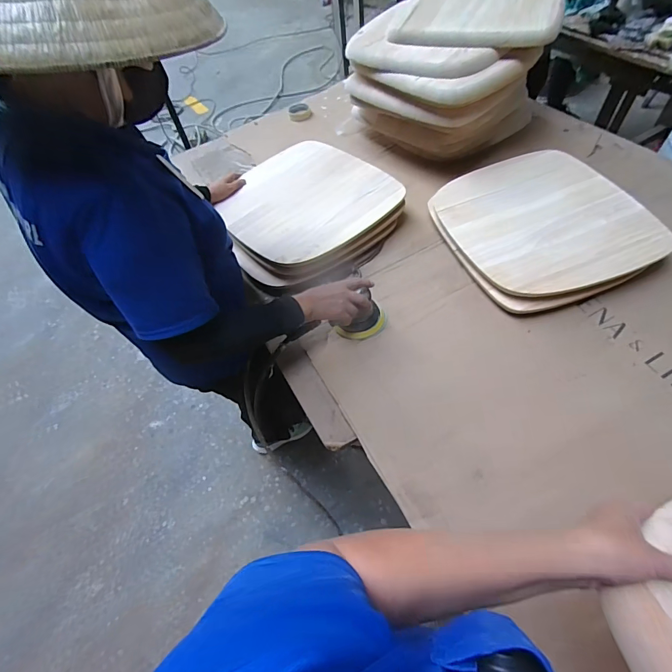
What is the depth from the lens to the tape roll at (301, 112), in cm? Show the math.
Edges: (288, 112), (312, 112)
True size across the line of sight ~ 9.0 cm
Size in the image = 312 - 288 = 24 px
Focal length ~ 380 px
Distance = focal length * true size / size in the image = 380 * 9.0 / 24 = 142.5 cm
